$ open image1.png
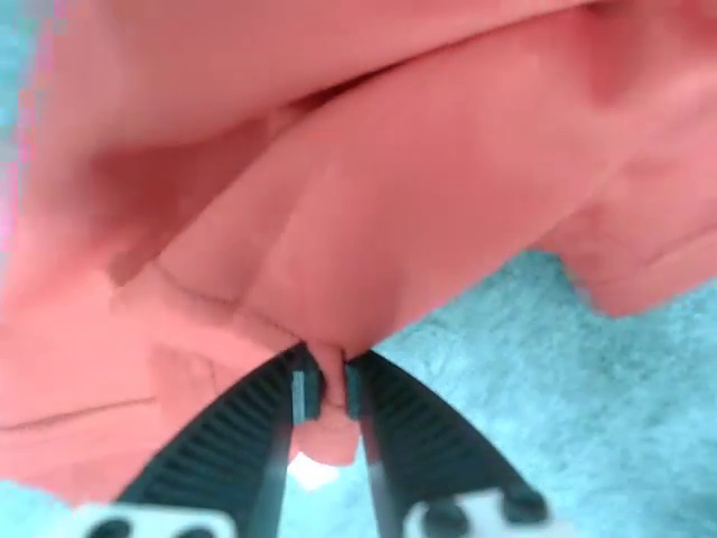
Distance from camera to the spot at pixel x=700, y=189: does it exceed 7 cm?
Yes
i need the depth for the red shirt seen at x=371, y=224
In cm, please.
11.8
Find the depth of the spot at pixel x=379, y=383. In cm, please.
10.9
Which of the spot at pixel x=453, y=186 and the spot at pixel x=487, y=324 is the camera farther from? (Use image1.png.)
spot at pixel x=487, y=324
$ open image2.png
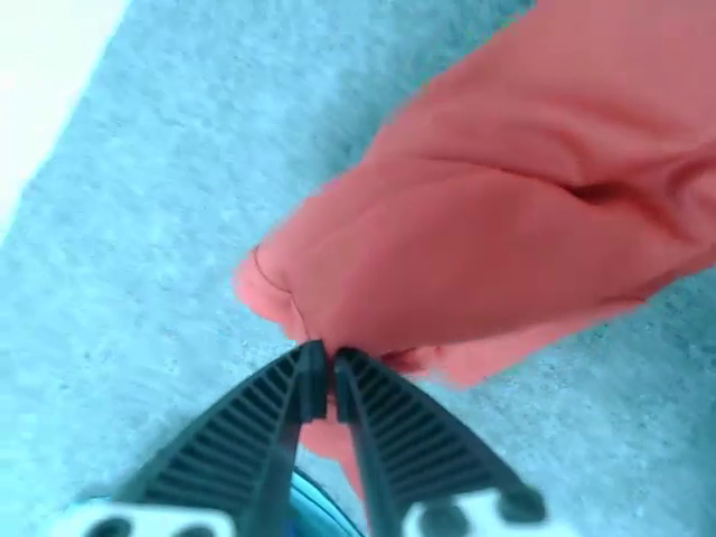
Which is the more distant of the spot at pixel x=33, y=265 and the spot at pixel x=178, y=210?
spot at pixel x=33, y=265
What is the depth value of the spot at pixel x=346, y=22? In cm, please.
29.3
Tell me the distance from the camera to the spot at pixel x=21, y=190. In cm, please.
39.5
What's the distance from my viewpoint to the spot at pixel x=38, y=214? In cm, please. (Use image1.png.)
11.5
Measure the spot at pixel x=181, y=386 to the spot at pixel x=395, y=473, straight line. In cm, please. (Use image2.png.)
29.7
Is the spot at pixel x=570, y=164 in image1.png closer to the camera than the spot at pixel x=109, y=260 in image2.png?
Yes
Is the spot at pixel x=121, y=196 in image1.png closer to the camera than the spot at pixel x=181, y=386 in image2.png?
Yes
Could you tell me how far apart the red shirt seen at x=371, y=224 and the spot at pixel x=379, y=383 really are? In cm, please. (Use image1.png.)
3.6
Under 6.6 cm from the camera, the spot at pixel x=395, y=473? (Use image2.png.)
No
